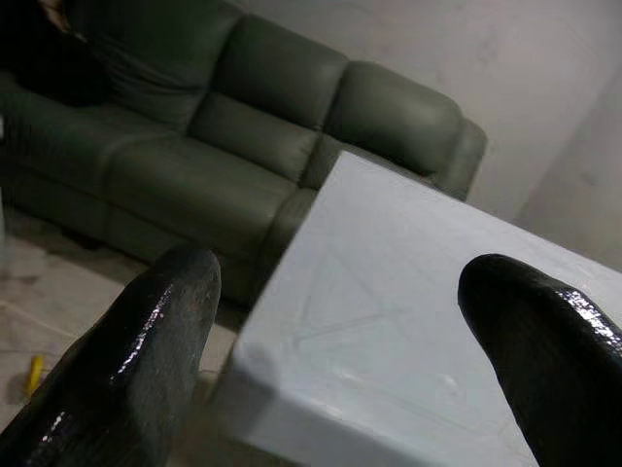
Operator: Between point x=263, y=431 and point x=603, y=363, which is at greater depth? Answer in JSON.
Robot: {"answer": "point x=263, y=431"}
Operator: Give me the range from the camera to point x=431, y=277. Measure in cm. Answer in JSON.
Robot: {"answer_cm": 44.7}
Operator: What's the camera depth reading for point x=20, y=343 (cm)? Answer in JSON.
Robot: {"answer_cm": 97.0}
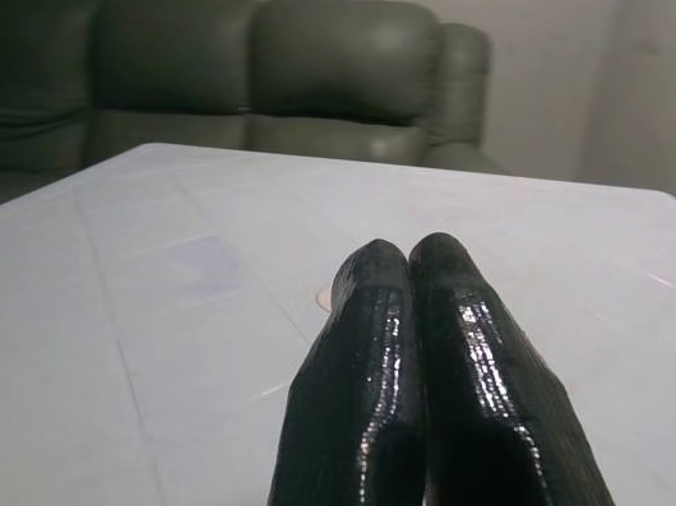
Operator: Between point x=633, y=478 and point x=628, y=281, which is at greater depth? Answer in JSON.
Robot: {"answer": "point x=628, y=281"}
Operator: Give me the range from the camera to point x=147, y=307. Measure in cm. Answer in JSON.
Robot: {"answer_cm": 37.2}
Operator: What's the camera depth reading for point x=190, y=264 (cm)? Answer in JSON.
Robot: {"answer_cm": 43.8}
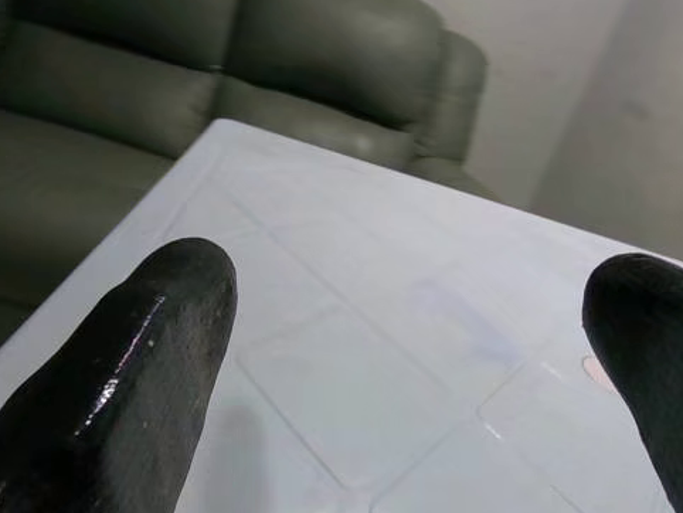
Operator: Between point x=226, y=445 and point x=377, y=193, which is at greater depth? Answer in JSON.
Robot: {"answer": "point x=377, y=193"}
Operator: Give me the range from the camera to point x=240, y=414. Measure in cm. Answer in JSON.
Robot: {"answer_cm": 28.3}
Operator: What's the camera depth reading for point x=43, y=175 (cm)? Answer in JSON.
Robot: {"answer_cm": 106.0}
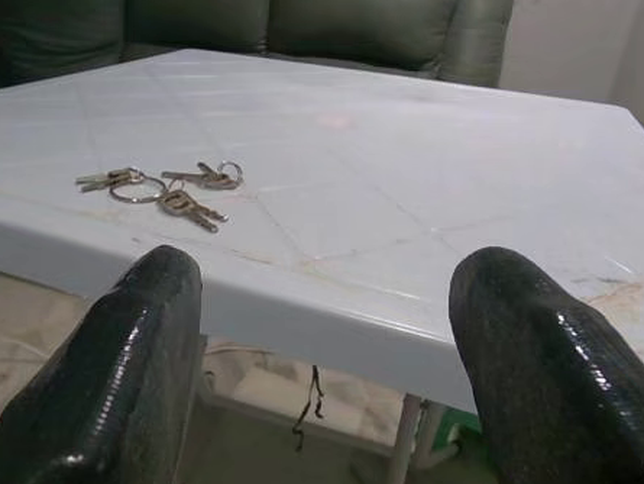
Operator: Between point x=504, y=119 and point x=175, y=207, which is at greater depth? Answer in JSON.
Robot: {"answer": "point x=504, y=119"}
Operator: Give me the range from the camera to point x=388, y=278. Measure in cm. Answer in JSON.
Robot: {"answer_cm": 34.2}
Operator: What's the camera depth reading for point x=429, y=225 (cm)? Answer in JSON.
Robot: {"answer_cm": 42.2}
